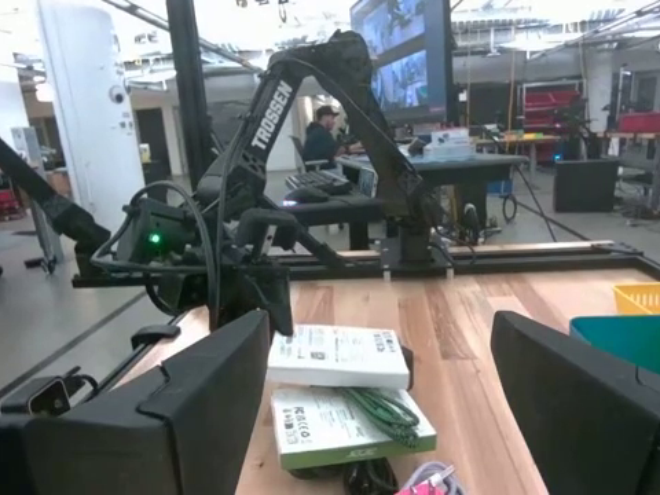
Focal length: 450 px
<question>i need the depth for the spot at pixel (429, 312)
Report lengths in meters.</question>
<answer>Looking through the camera, the spot at pixel (429, 312) is about 0.626 m away.</answer>
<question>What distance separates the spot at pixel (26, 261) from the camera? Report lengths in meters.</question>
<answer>The spot at pixel (26, 261) appears at a camera distance of 4.277 m.</answer>
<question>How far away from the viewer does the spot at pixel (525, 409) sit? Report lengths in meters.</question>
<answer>From the viewpoint of this photo, the spot at pixel (525, 409) is 0.090 m away.</answer>
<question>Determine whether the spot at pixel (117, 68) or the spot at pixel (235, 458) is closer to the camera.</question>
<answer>For the spot at pixel (117, 68) versus the spot at pixel (235, 458), closer to the camera is the spot at pixel (235, 458).</answer>
